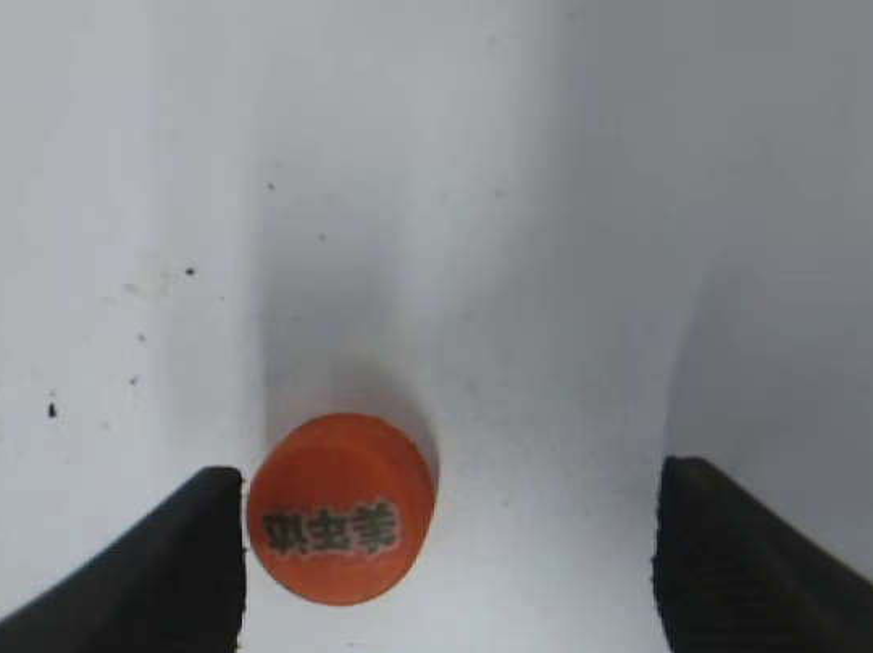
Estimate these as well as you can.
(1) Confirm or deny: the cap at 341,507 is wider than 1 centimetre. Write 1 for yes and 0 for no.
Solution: 1
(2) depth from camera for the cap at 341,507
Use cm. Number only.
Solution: 12.2
